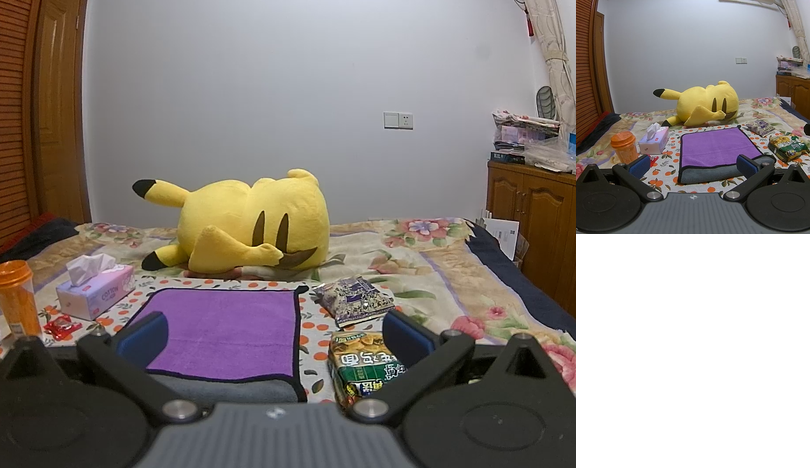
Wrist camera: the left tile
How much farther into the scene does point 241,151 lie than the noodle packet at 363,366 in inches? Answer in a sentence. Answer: The front-to-back separation from the noodle packet at 363,366 back to point 241,151 is 57.4 inches.
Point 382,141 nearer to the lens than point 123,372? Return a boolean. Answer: false
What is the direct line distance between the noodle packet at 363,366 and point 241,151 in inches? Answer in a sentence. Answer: The noodle packet at 363,366 and point 241,151 sit about 64.0 inches from each other.
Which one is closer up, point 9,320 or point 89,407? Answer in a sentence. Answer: In this photo, of point 9,320 and point 89,407, the one closer to the camera is point 89,407.
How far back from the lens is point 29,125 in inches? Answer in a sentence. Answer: The distance between the camera and point 29,125 comes out to 32.3 inches.
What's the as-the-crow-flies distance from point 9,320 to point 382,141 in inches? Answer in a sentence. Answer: The real-world distance between point 9,320 and point 382,141 is approximately 71.1 inches.
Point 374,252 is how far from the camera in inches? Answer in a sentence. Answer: From the lens, point 374,252 is about 35.2 inches away.
